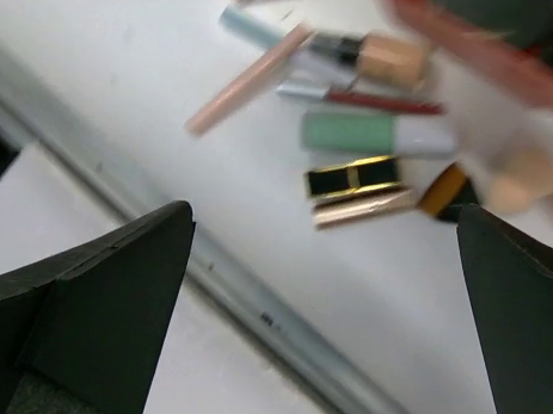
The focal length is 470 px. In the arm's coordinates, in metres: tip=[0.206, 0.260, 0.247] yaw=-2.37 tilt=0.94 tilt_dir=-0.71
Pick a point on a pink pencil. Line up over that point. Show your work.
Pink pencil: pixel (255, 78)
Where the gripper would land: (370, 196)
Gap right in the picture: about -0.095 m
Gap up in the picture: about 0.096 m
Picture right, in the arm's axes = (cos(yaw), sin(yaw)) = (cos(-2.37), sin(-2.37)) = (-0.717, -0.697)
Picture up, in the arm's axes = (-sin(yaw), cos(yaw)) = (0.697, -0.717)
Move = gap right * picture right + gap up * picture up = -0.095 * (-0.717, -0.697) + 0.096 * (0.697, -0.717) = (0.135, -0.003) m
Target = tip + move = (0.206, 0.260) + (0.135, -0.003) = (0.341, 0.257) m
Distance to move = sqrt(0.135^2 + (-0.003)^2) = 0.135 m
Lined up before moving (within 0.02 m)? 0.135 >= 0.02, so no
